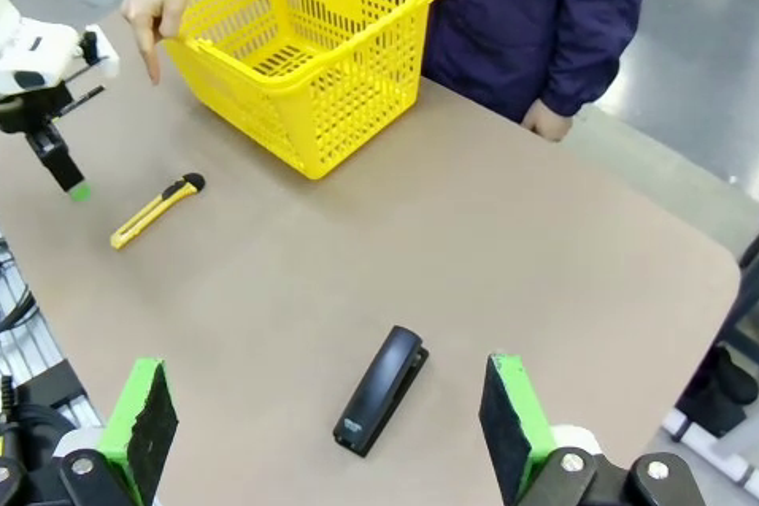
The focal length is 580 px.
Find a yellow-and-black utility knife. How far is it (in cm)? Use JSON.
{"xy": [157, 211], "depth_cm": 71.3}
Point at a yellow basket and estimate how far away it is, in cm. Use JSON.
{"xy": [294, 34], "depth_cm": 90.0}
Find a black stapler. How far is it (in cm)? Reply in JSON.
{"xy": [383, 387], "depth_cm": 47.1}
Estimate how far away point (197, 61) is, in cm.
67.4
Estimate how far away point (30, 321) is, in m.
0.827
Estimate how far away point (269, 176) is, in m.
0.724
